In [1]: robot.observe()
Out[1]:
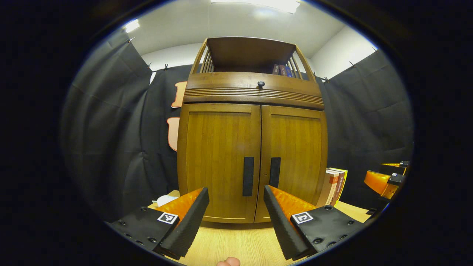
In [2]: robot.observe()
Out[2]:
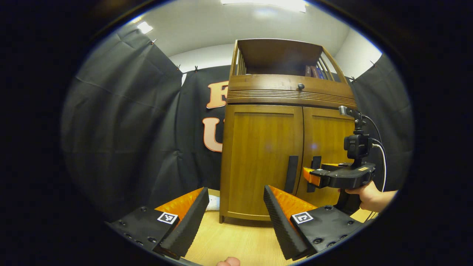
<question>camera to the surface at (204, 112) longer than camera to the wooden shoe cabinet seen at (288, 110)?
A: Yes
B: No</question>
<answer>A</answer>
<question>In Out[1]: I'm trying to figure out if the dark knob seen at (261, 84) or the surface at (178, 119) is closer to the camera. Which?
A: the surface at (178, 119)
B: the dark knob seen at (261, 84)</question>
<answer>B</answer>
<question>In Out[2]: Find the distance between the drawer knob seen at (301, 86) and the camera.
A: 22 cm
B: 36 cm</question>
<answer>B</answer>
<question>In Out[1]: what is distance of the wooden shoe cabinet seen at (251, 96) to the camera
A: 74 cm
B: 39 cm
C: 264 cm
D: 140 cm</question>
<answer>B</answer>
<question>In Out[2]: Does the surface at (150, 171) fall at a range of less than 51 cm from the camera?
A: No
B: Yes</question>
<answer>A</answer>
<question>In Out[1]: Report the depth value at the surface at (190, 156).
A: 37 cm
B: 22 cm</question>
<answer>A</answer>
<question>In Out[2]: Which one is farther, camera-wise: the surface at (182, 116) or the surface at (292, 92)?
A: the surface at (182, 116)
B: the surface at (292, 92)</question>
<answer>A</answer>
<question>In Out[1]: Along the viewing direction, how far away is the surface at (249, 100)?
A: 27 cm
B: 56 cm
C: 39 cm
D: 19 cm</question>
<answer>C</answer>
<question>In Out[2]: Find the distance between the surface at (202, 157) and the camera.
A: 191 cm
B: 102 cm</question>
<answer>B</answer>
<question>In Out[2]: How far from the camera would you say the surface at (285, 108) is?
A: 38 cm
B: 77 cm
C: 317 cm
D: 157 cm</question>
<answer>A</answer>
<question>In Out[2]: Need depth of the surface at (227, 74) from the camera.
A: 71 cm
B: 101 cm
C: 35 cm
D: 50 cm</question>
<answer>B</answer>
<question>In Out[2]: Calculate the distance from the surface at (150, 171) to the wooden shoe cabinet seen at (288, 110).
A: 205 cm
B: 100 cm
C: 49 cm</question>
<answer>B</answer>
